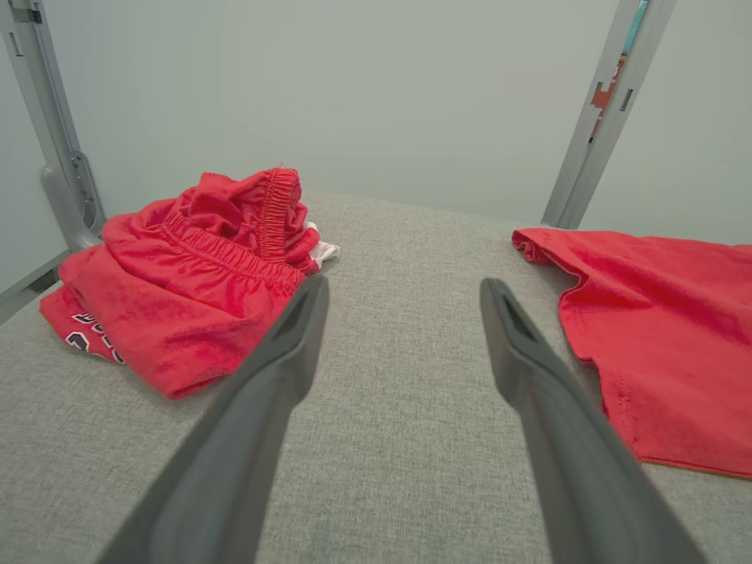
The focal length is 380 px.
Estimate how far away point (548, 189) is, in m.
0.711
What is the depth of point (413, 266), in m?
0.320
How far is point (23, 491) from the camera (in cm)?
15.9
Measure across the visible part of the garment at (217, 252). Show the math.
Physical size ~ 15.9 cm
Opposite edges: (104, 357), (298, 178)
Size in the image = sqrt((298 - 104)**2 + (357 - 178)**2) = 264 px
